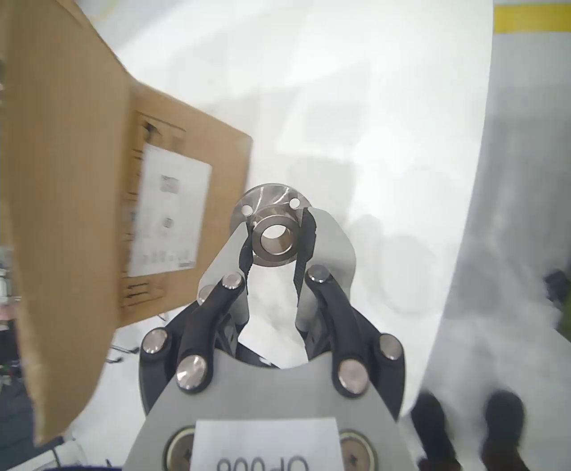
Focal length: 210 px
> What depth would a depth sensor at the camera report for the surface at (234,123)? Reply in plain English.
It's about 31.5 cm away.
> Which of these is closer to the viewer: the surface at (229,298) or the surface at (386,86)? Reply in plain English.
The surface at (229,298) is nearer.
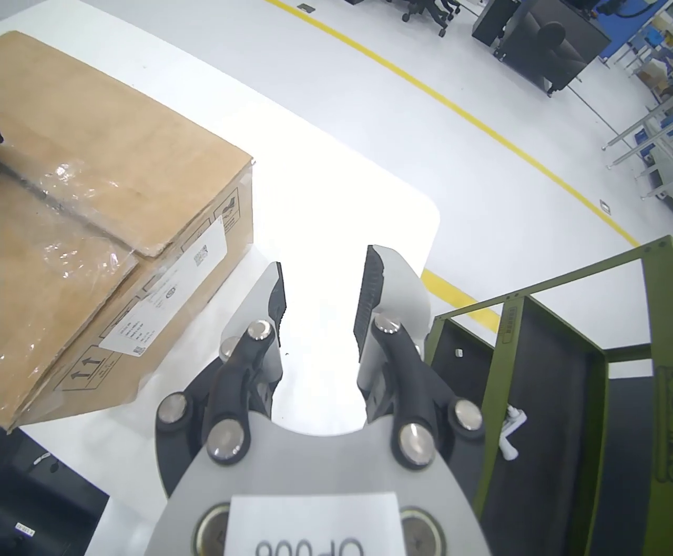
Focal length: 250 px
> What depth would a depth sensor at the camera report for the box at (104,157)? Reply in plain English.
It's about 18.9 cm away.
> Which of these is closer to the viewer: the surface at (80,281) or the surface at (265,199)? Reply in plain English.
The surface at (80,281) is nearer.
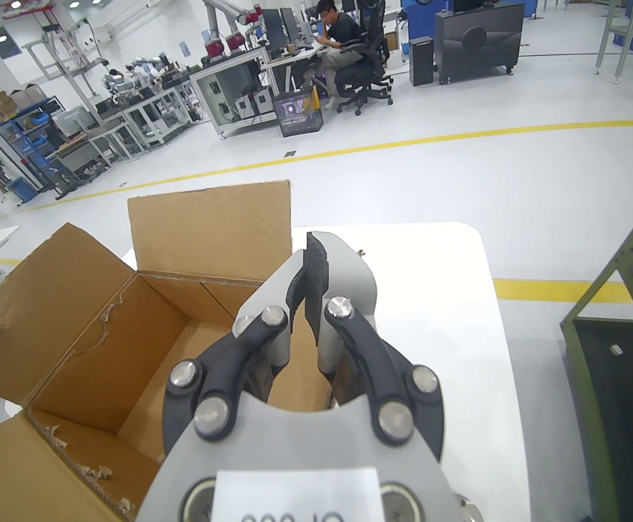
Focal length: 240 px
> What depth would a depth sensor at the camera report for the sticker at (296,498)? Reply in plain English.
It's about 4.6 cm away.
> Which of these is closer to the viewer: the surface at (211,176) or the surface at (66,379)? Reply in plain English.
The surface at (66,379) is nearer.
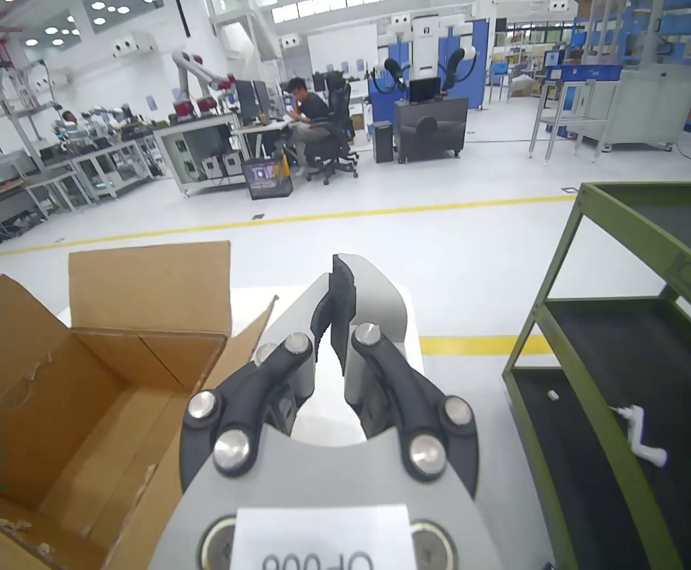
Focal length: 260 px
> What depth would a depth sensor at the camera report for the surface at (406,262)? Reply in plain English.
It's about 168.0 cm away.
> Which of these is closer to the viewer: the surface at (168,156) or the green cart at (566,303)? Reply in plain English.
The green cart at (566,303) is nearer.
